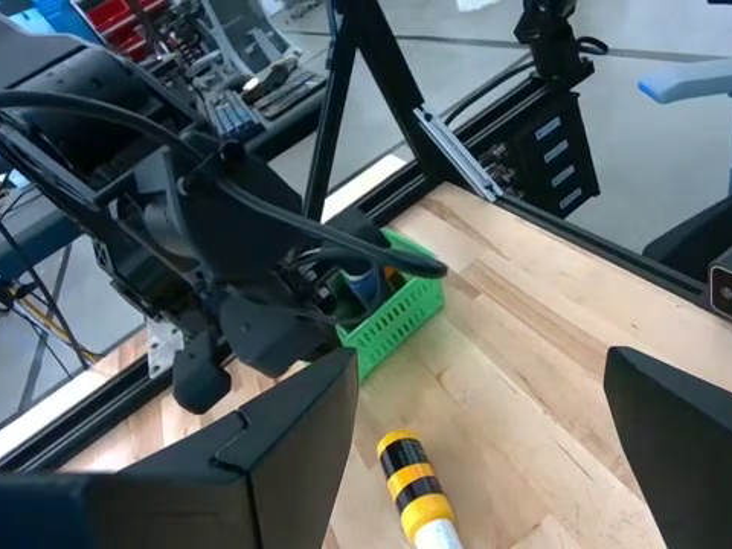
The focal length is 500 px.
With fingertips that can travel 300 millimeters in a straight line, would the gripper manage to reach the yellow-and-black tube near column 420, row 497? yep
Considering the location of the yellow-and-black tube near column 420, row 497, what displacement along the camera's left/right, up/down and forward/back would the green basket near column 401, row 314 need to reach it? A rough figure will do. right: 23 millimeters, down: 110 millimeters, back: 143 millimeters
